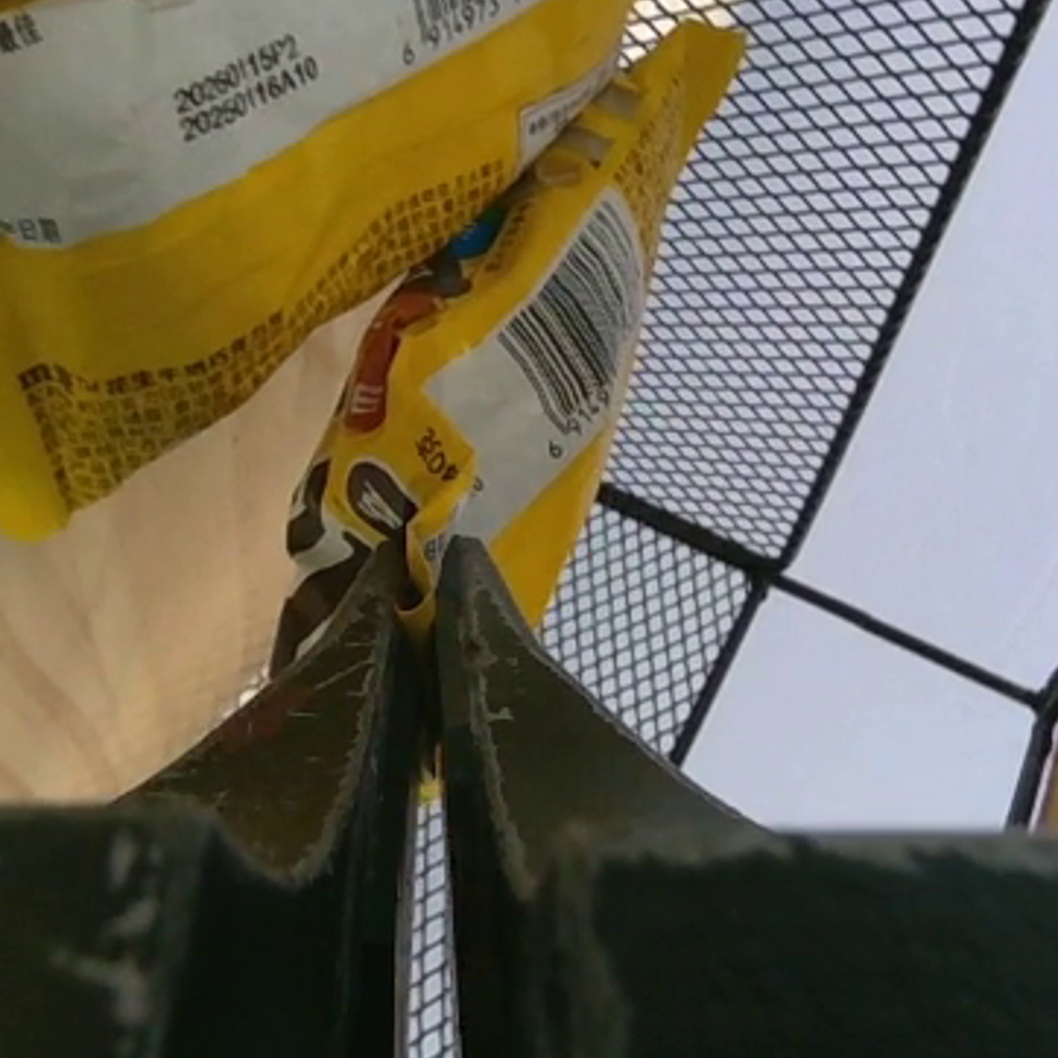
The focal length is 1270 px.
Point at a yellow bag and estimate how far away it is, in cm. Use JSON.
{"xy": [469, 436], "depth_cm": 14.7}
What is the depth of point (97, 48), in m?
0.105
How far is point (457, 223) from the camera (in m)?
0.165
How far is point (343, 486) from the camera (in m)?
0.146
